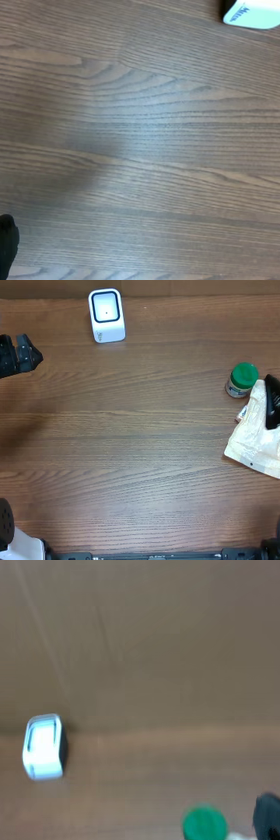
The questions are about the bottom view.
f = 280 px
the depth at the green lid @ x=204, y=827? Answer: 40.9 centimetres
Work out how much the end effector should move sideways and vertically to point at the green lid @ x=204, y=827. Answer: 11.9 centimetres right and 26.5 centimetres down
